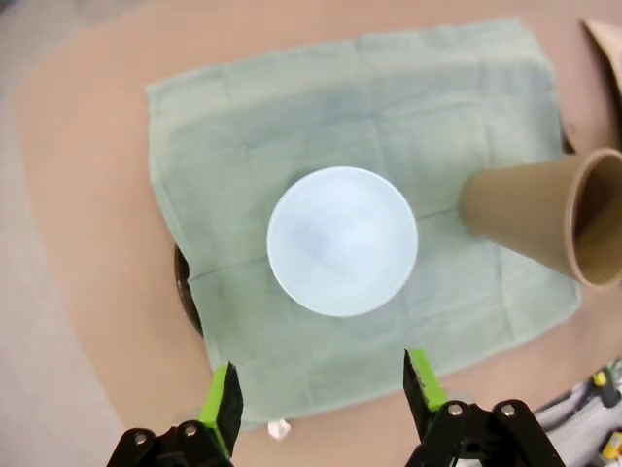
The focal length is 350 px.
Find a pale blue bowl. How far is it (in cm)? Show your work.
Location: (342, 240)
Edge pixels: (266, 241), (417, 241)
Span in pixels = 417 - 266 = 151 px
Physical span ≈ 11.5 cm
Distance = focal length × physical span / span in pixels = 350 × 11.5 / 151 = 26.7 cm
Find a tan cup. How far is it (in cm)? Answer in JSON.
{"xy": [544, 224], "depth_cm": 18.0}
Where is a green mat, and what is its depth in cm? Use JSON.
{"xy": [244, 108], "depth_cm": 27.7}
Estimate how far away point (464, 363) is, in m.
0.323
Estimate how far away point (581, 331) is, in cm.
36.0
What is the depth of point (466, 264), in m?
0.327
